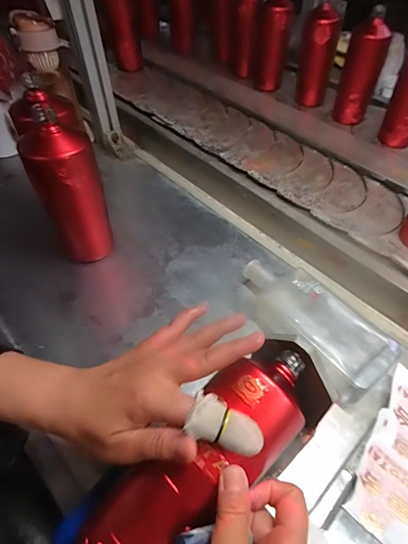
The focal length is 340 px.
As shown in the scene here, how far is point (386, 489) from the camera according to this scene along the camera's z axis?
1.101 feet

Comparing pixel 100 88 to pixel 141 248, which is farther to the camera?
pixel 100 88

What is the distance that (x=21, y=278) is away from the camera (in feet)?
1.825

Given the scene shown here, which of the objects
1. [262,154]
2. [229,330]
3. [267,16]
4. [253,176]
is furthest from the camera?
[267,16]

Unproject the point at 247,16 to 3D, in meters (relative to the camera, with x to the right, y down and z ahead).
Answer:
(0.140, -0.798, 1.094)

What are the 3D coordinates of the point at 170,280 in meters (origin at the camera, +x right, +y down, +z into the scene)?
(-0.050, 0.015, 0.544)

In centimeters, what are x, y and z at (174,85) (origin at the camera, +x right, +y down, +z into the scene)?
(-8.7, -57.7, 109.6)

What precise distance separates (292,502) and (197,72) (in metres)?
1.487

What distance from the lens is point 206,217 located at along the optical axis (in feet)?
2.192

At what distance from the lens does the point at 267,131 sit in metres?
0.846

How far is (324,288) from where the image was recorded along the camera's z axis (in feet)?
1.549

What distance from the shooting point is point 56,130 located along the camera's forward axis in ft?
1.440

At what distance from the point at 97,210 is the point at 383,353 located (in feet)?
1.430

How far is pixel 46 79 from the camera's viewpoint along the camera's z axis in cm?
75.5

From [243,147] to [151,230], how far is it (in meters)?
0.323

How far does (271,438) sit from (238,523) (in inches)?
2.91

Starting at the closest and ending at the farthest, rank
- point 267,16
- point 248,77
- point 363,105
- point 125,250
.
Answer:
point 125,250 → point 363,105 → point 267,16 → point 248,77

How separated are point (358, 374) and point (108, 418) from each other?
28.1 cm

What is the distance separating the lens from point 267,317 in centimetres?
46.1

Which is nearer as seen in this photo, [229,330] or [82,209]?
[229,330]

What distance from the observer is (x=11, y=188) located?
72.3 centimetres

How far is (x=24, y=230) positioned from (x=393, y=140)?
0.818 meters

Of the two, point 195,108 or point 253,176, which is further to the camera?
point 195,108
